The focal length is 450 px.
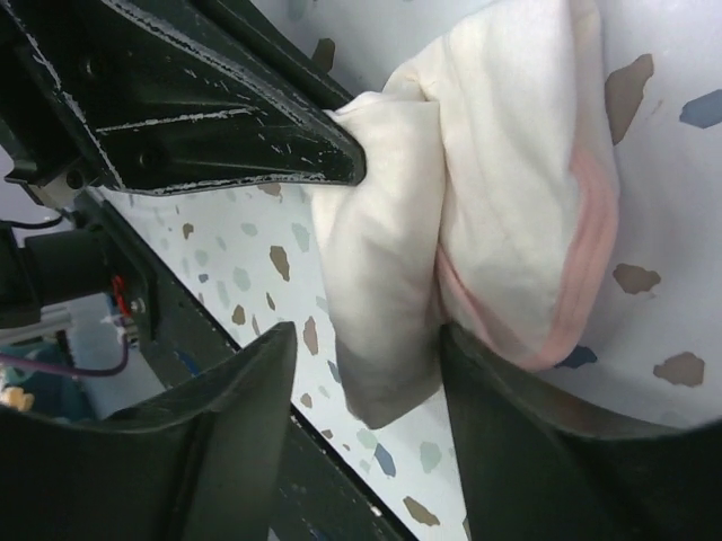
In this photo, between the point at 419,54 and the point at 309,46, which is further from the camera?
the point at 309,46

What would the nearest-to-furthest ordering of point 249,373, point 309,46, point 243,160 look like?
point 249,373
point 243,160
point 309,46

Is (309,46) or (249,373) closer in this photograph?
(249,373)

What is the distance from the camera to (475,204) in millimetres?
117

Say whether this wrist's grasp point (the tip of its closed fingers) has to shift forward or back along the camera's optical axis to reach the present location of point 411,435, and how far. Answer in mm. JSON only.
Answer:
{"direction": "forward", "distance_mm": 36}

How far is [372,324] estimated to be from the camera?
12.8 centimetres

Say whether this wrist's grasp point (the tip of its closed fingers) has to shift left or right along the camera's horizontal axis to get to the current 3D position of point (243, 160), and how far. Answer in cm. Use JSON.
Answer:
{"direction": "left", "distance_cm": 3.9}

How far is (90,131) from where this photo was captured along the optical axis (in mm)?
131

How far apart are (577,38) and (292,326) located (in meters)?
0.109

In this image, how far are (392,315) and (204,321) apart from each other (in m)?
0.218

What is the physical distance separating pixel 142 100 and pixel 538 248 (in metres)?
0.123

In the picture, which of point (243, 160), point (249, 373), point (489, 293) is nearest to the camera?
point (249, 373)

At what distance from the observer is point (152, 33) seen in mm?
116

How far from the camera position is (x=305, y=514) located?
0.877 ft

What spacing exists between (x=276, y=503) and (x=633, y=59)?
0.993 ft

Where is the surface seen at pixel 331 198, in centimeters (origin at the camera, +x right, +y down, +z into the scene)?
(-1.2, -2.5, 14.1)

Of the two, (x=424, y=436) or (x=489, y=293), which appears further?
(x=424, y=436)

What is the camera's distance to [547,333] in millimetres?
112

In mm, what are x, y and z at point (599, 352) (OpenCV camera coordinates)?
(63, 20, 120)

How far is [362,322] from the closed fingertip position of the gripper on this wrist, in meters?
0.021

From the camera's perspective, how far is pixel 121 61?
0.127 m

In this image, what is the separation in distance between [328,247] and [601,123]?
0.079m

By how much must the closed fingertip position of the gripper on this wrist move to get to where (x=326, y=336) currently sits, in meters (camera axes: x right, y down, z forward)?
(-0.019, 0.010, 0.062)

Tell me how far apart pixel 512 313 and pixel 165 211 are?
0.915 ft

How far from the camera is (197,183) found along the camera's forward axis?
5.74 inches

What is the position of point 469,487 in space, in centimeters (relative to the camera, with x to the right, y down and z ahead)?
(2.5, 5.2, 10.9)

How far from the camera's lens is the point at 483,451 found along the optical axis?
3.78 inches
